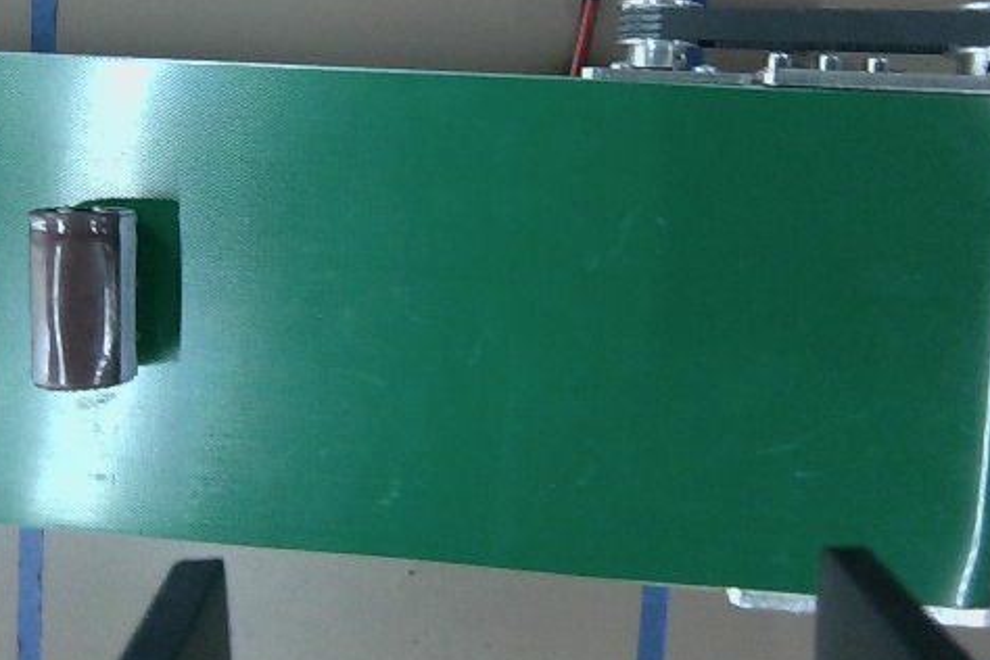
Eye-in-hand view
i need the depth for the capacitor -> 28.4 cm
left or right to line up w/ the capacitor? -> left
